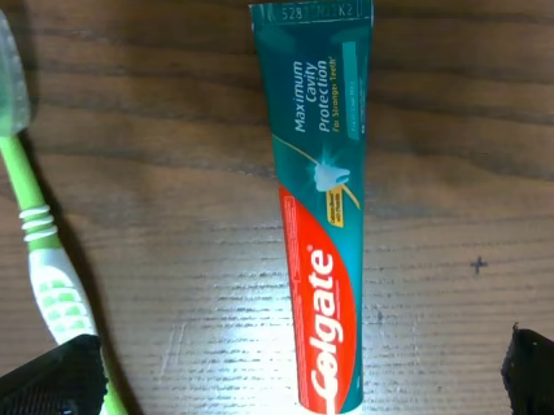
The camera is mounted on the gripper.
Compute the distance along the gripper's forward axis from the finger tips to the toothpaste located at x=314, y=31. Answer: about 5.2cm
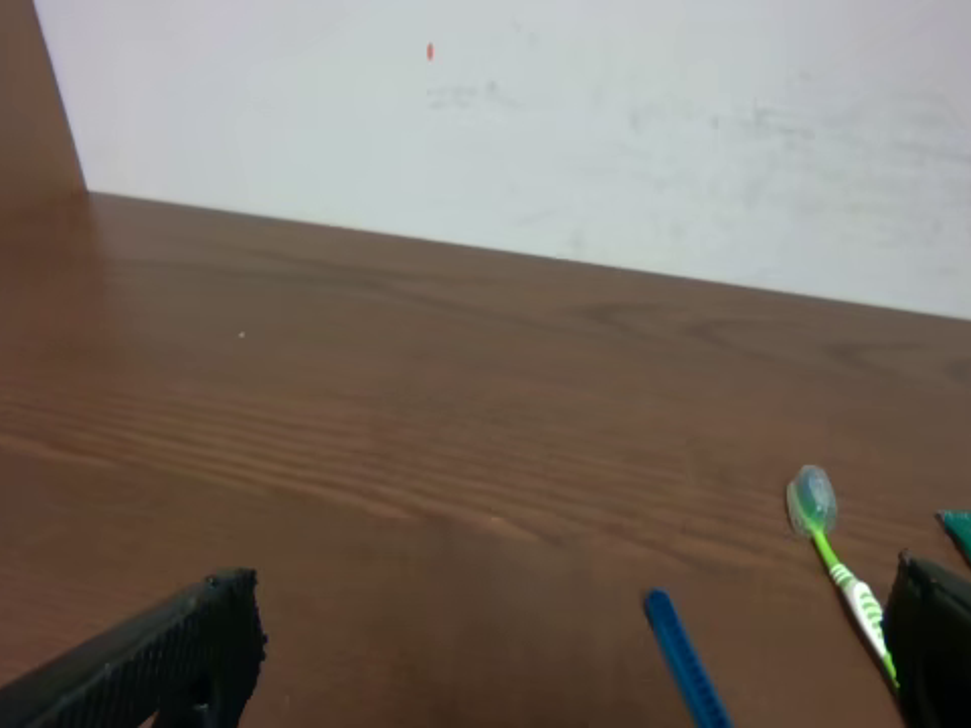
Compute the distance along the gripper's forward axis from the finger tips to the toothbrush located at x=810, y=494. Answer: about 20.7cm
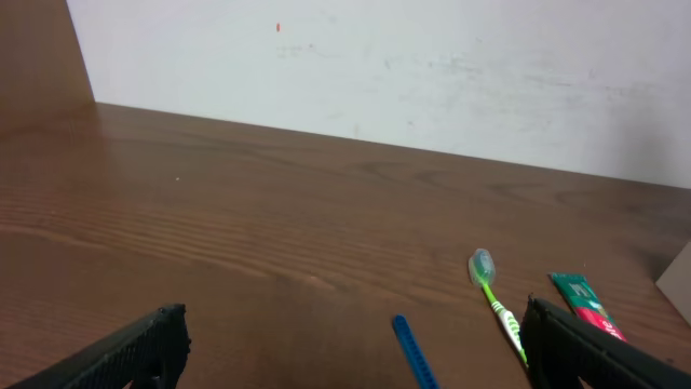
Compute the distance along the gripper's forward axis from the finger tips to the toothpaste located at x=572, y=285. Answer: about 19.7cm
